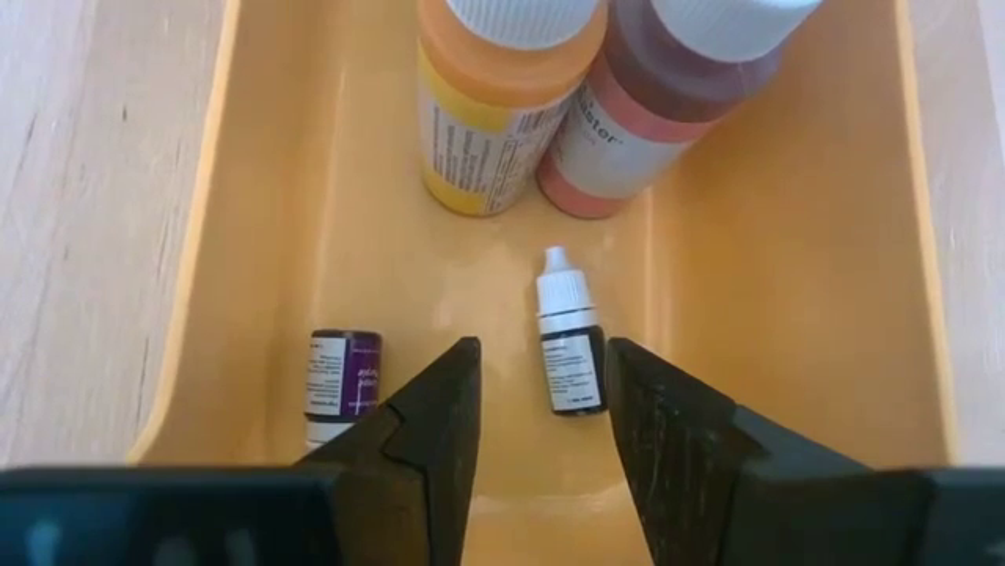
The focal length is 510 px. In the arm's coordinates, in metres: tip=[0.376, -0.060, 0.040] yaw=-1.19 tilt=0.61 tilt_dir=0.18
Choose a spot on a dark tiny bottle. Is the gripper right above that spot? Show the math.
Dark tiny bottle: at (570, 329)
Going straight down, the gripper lands at: (518, 380)
Offset right in the picture ≈ 0.014 m
Offset up in the picture ≈ 0.014 m
Picture right, in the arm's axes = (cos(yaw), sin(yaw)) = (cos(-1.19), sin(-1.19)) = (0.372, -0.928)
Picture up, in the arm's axes = (-sin(yaw), cos(yaw)) = (0.928, 0.372)
Move = offset right × picture right + offset up × picture up = 0.014 × (0.372, -0.928) + 0.014 × (0.928, 0.372) = (0.018, -0.008) m
Goal = tip + move = (0.376, -0.060) + (0.018, -0.008) = (0.394, -0.068) m
Distance to move = √(0.018² + (-0.008)²) = 0.01970 m
Lined up (within 0.02 m)? 0.01970 < 0.02, so yes
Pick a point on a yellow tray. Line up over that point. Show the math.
Yellow tray: at (759, 268)
Going straight down, the gripper lands at: (518, 380)
Offset right in the picture ≈ 0.064 m
Offset up in the picture ≈ 0.030 m
Picture right, in the arm's axes = (cos(yaw), sin(yaw)) = (cos(-1.19), sin(-1.19)) = (0.372, -0.928)
Picture up, in the arm's axes = (-sin(yaw), cos(yaw)) = (0.928, 0.372)
Move = offset right × picture right + offset up × picture up = 0.064 × (0.372, -0.928) + 0.030 × (0.928, 0.372) = (0.052, -0.048) m
Goal = tip + move = (0.376, -0.060) + (0.052, -0.048) = (0.428, -0.108) m
Distance to move = √(0.052² + (-0.048)²) = 0.071 m
Lined up before moving (within 0.02 m)? 0.071 ≥ 0.02, so no
